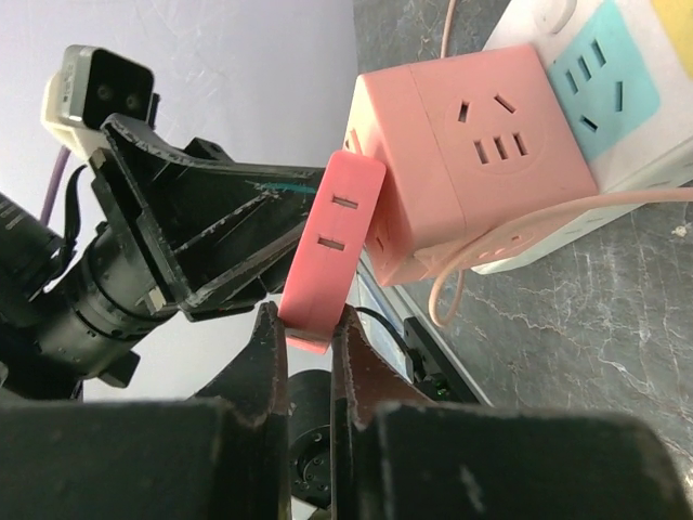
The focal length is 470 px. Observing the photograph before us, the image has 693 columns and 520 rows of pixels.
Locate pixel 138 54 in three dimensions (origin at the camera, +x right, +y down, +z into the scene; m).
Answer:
(-0.222, -0.218, 0.483)

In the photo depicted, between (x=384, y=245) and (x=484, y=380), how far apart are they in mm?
206

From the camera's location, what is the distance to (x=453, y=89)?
147 mm

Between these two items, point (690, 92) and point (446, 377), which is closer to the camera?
point (690, 92)

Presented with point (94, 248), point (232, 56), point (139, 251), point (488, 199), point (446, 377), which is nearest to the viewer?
point (488, 199)

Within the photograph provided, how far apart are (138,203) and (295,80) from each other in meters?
0.36

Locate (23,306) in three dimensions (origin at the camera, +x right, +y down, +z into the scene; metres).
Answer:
(-0.172, 0.025, 0.237)

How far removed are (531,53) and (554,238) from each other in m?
0.07

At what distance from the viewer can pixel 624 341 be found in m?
0.19

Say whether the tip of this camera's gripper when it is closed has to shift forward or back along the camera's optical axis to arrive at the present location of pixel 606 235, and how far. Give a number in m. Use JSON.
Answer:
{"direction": "forward", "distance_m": 0.036}

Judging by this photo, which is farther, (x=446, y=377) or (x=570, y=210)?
(x=446, y=377)

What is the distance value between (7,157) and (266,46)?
1.021 feet

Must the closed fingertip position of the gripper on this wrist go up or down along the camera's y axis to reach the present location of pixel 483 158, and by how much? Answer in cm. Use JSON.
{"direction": "up", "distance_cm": 4.7}

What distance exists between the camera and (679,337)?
16.2 cm

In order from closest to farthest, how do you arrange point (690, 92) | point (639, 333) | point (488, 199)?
point (690, 92), point (488, 199), point (639, 333)

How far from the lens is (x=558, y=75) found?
148 millimetres

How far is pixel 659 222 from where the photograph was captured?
160 mm

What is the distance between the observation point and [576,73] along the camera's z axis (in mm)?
141

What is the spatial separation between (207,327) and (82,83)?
446 mm

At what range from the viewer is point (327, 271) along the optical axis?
0.418 ft

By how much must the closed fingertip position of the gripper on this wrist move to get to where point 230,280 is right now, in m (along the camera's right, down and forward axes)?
(-0.038, -0.009, 0.041)

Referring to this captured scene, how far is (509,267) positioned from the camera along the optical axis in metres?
0.25

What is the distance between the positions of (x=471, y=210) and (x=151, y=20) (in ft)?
1.56

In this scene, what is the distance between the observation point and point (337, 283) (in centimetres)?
12.7

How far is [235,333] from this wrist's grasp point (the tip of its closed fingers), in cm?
52.3

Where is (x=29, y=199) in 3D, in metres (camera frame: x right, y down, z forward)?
(-0.363, -0.069, 0.512)

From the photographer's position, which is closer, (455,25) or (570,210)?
(570,210)
